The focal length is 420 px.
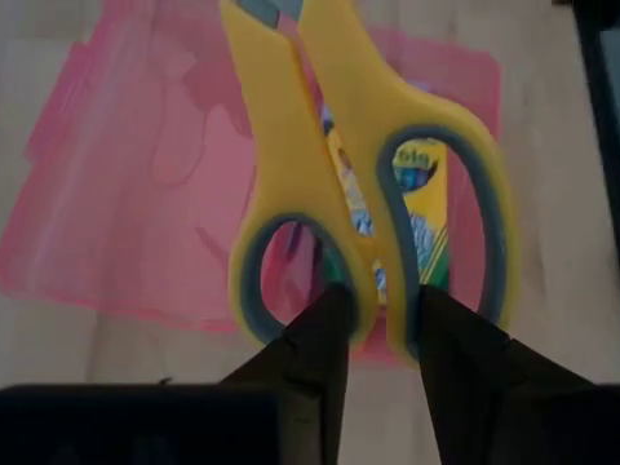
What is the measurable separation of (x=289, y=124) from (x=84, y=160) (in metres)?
0.241

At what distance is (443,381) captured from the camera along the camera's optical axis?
3.10 inches

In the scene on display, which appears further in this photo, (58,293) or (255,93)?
(58,293)

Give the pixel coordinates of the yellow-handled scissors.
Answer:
(358, 194)

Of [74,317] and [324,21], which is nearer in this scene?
[324,21]

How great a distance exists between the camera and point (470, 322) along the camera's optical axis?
80mm

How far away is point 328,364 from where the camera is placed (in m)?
0.065

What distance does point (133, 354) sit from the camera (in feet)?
0.810

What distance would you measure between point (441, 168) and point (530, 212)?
0.087 m

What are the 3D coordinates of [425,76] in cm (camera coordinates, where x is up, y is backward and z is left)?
(11.7, -30.9, -8.7)

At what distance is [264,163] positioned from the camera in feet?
0.307

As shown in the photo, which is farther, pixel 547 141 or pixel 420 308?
pixel 547 141

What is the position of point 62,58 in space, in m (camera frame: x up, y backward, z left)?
(0.121, -0.306, 0.171)

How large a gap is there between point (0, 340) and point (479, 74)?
36.1cm

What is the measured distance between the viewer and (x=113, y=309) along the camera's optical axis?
25.5cm

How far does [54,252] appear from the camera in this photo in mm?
265

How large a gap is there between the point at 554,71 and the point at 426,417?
11.04 inches

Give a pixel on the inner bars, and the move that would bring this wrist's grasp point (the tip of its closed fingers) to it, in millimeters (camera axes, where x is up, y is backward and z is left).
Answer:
(398, 282), offset (9, 13, 0)

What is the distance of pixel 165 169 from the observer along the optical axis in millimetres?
282
